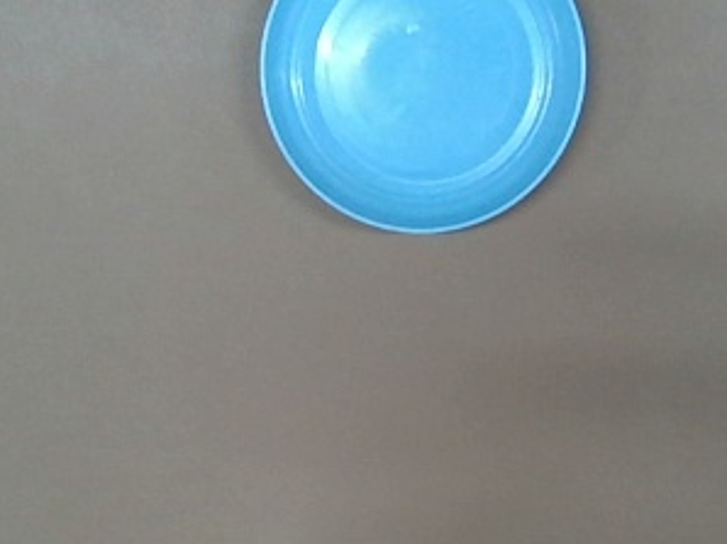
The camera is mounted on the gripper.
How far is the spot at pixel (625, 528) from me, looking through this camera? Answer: around 649 mm
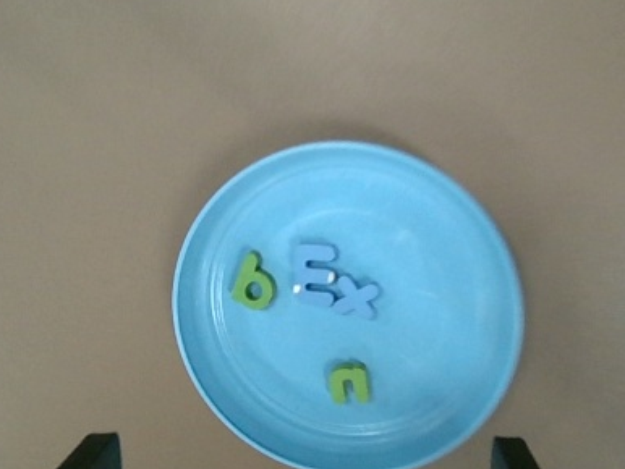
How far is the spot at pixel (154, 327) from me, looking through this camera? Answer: around 407 mm
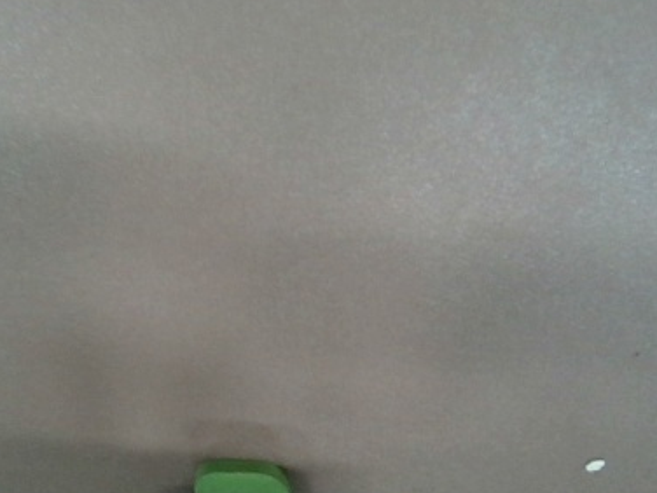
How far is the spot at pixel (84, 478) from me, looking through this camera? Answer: around 161 mm
